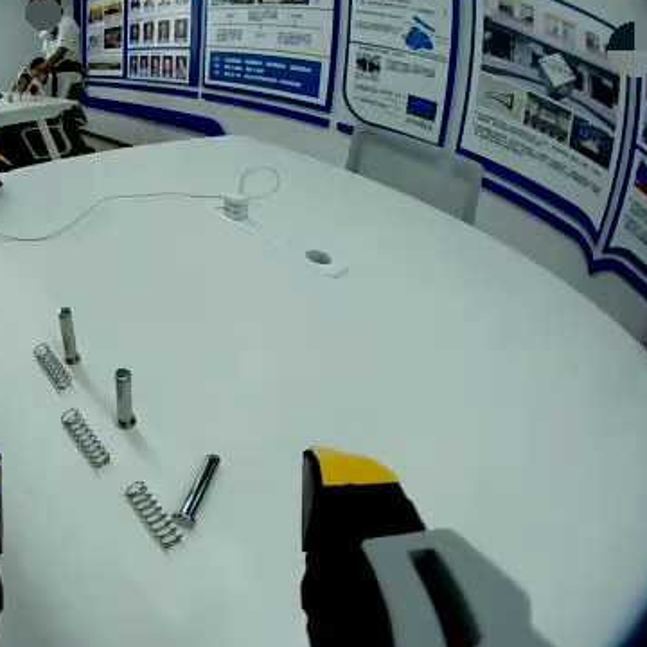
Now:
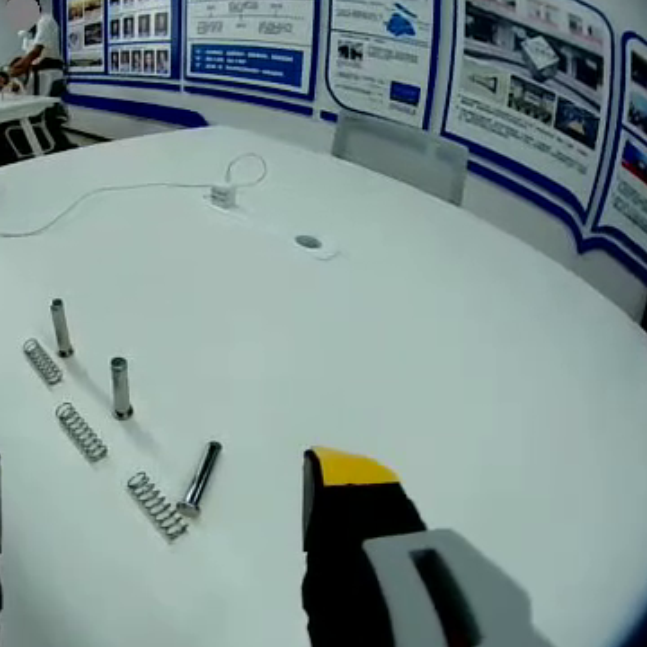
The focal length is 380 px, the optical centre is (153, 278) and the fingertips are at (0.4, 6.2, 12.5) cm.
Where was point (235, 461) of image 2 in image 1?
[233, 473]
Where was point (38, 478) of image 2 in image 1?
[42, 482]
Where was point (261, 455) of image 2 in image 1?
[259, 468]
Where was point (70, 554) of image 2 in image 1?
[69, 557]
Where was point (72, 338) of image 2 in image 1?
[79, 347]
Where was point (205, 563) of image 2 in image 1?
[201, 570]
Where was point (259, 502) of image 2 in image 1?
[255, 514]
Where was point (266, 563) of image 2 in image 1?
[262, 571]
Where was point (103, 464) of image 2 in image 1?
[105, 471]
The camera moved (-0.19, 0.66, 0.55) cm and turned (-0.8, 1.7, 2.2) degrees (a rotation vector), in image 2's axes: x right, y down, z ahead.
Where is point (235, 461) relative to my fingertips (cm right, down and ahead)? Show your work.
In image 1: (233, 473)
Lens distortion: too large to triangulate
Estimated depth ≈ 25.0 cm
Right of the camera ≈ 6.0 cm
Down from the camera ≈ 13.3 cm
Offset = (right, down, depth) - fingertips = (6.0, 13.3, 25.0) - (0.4, 6.2, 12.5) = (5.6, 7.1, 12.5) cm
Between the fingers? no
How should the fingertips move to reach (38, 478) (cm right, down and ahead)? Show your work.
In image 1: (42, 482)
Lens distortion: too large to triangulate
Estimated depth ≈ 23.5 cm
Right of the camera ≈ -8.2 cm
Down from the camera ≈ 14.3 cm
Offset = (right, down, depth) - fingertips = (-8.2, 14.3, 23.5) - (0.4, 6.2, 12.5) = (-8.6, 8.1, 11.0) cm
Between the fingers? no
